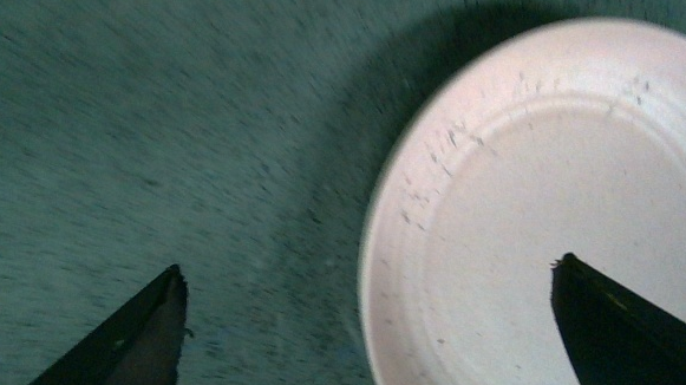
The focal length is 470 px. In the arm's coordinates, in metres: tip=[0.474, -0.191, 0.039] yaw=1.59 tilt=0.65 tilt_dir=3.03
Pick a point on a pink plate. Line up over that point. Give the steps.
Pink plate: at (536, 241)
Going straight down, the gripper lands at: (310, 252)
Gap right in the image ≈ 0.112 m
Gap up in the image ≈ 0.007 m
Image right, in the arm's axes = (cos(yaw), sin(yaw)) = (cos(1.59), sin(1.59)) = (-0.019, 1.000)
Image up, in the arm's axes = (-sin(yaw), cos(yaw)) = (-1.000, -0.019)
Move = gap right × image right + gap up × image up = 0.112 × (-0.019, 1.000) + 0.007 × (-1.000, -0.019) = (-0.009, 0.112) m
Goal = tip + move = (0.474, -0.191) + (-0.009, 0.112) = (0.465, -0.079) m
Distance to move = √((-0.009)² + 0.112²) = 0.112 m
Lined up before the move (within 0.02 m)? 0.112 ≥ 0.02, so no
